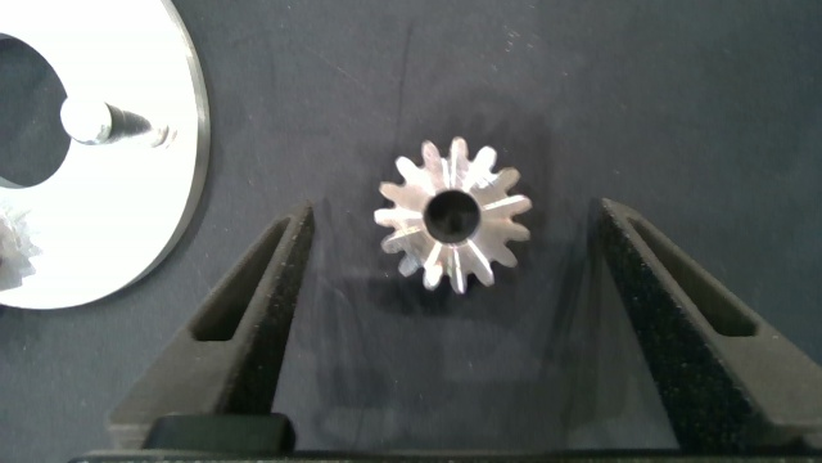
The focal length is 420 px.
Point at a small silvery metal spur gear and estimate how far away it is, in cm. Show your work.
Pixel: (475, 229)
Edges: (445, 274), (463, 138)
Size in the image = √((463 - 445)² + (274 - 138)²) = 137 px
Physical size ≈ 3.9 cm
Distance from the camera = focal length × physical size / size in the image = 420 × 3.9 / 137 = 12.0 cm
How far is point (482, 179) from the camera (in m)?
0.116
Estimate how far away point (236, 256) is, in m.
0.146
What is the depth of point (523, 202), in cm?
11.6
